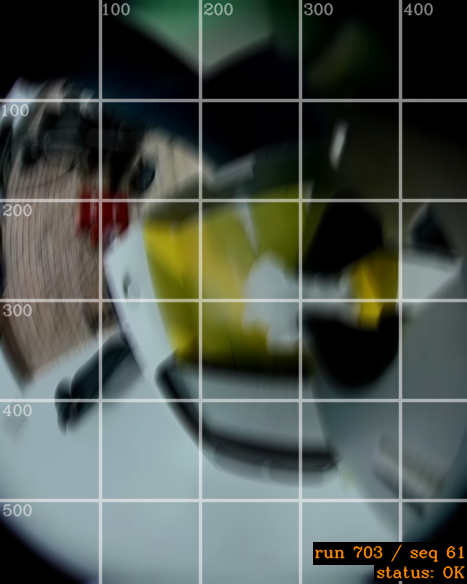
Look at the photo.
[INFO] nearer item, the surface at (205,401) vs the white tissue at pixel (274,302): the white tissue at pixel (274,302)
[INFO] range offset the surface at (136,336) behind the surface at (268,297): 6.1 inches
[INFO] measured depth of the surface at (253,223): 4.9 inches
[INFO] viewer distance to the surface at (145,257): 7.4 inches
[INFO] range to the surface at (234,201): 4.6 inches
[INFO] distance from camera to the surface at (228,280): 5.8 inches
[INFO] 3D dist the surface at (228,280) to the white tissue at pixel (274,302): 2.4 inches
